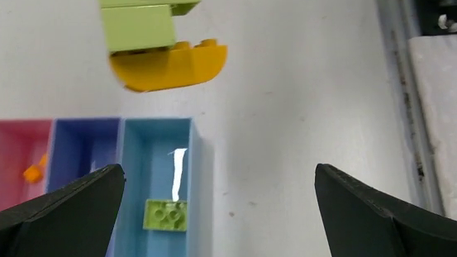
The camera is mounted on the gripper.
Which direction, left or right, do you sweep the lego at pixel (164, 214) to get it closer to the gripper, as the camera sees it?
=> Right
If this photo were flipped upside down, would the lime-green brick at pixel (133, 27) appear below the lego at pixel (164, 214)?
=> Yes
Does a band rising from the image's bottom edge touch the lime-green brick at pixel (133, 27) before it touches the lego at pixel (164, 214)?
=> No
